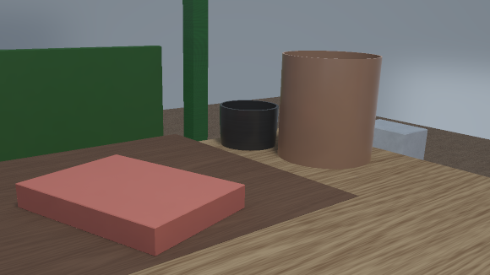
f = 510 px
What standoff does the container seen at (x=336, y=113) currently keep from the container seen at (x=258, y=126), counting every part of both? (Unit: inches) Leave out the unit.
0.5
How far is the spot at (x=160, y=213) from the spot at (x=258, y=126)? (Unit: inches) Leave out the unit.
13.6
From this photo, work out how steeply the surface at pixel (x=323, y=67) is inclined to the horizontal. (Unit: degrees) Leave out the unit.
90
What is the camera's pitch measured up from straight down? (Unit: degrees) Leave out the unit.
76
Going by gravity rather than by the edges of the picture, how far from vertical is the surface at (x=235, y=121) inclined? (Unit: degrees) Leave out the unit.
1
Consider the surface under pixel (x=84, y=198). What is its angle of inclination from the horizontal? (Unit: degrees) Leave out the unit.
0
